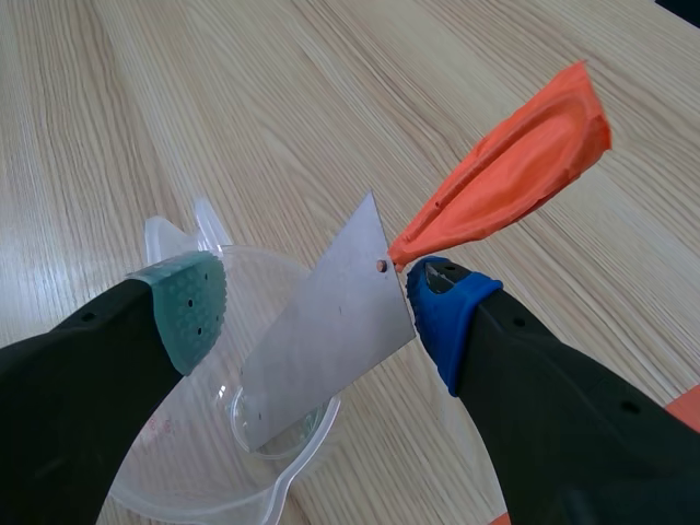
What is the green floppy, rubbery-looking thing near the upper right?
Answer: It is orange rather than green, and it looks like a limp, flattened piece of rubber.
Now find how far the spot located at (x=329, y=340) is from the spot at (x=245, y=116). Use a full sentence.
Answer: The real-world distance between the spot at (x=245, y=116) and the spot located at (x=329, y=340) is approximately 10 inches.
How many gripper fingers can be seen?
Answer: Two gripper fingers can be seen.
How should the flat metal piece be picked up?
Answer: Grip it by its flat faces and keep clear of its pointed corner and edges, which may be sharp.
Report the depth value at the spot located at (x=329, y=340). Use a full sentence.
Answer: The depth of the spot located at (x=329, y=340) is 5 inches.
Estimate depth: the spot at (x=245, y=116). Use a full sentence.
Answer: Seen from the camera, the spot at (x=245, y=116) lies at a depth of 13 inches.
